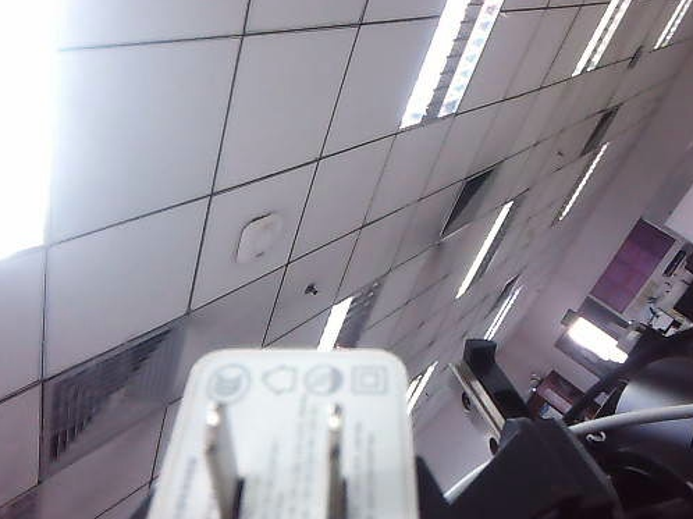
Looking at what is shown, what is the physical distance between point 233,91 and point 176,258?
0.662m

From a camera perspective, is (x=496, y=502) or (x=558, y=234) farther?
(x=558, y=234)

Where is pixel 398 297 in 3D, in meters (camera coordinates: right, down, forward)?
(0.368, 0.264, 4.458)

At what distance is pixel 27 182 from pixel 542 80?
334.0cm

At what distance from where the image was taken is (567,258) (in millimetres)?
7690

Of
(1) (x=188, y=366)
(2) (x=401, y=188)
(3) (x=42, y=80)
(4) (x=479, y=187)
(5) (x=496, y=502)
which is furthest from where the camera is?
(4) (x=479, y=187)

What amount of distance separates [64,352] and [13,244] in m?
0.571

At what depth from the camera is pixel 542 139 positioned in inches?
188.80

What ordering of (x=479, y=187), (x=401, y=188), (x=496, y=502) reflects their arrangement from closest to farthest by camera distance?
(x=496, y=502), (x=401, y=188), (x=479, y=187)

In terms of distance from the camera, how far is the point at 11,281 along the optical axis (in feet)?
5.873

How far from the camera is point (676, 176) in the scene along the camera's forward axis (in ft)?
22.908

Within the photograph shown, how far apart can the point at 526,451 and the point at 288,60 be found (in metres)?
2.086

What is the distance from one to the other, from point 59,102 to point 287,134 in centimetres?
92.7

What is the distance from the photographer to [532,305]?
7.960 meters

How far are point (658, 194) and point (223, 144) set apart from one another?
6370 millimetres

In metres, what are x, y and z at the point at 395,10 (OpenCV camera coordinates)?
(0.190, -0.960, 2.394)

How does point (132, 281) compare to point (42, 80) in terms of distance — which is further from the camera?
point (132, 281)

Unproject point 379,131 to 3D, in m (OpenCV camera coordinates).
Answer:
(0.150, -0.586, 2.865)

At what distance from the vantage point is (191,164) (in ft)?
6.732

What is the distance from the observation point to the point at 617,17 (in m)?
4.400

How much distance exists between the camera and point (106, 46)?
1564mm

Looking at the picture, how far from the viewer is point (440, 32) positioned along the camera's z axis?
9.019 ft

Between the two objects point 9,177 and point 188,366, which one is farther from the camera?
point 188,366
